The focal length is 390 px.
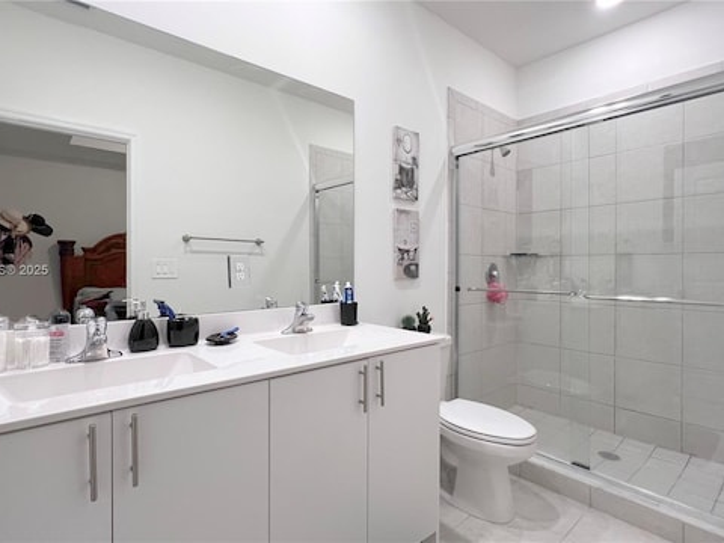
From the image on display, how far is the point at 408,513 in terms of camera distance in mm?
1499

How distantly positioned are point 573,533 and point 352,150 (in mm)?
2015

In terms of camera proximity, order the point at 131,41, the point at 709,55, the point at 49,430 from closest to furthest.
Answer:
the point at 49,430
the point at 131,41
the point at 709,55

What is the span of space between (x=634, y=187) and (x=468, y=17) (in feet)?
4.58

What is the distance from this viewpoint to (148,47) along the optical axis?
4.41ft

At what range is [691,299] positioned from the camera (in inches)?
88.4

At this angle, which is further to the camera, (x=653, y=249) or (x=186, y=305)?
(x=653, y=249)

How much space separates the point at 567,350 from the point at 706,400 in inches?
26.9

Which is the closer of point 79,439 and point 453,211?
point 79,439

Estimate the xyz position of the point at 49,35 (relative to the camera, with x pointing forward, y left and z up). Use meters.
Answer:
(1.16, 0.97, 0.73)

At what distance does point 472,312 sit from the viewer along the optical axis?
2590 millimetres

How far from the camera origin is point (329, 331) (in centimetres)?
170

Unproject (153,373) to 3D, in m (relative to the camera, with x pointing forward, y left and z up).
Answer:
(1.20, 0.66, -0.32)

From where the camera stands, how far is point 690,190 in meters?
2.26

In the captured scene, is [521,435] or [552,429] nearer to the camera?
[521,435]

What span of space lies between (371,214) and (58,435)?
1558 millimetres

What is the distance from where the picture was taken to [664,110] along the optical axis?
2314 mm

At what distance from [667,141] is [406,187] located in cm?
149

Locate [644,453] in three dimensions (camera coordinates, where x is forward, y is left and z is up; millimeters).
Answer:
(2316, -1576, -1020)

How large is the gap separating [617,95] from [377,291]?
2.00m

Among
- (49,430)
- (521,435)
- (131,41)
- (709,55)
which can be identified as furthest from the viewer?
(709,55)

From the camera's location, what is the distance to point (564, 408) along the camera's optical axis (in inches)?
99.8

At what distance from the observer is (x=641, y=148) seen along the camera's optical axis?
7.85ft
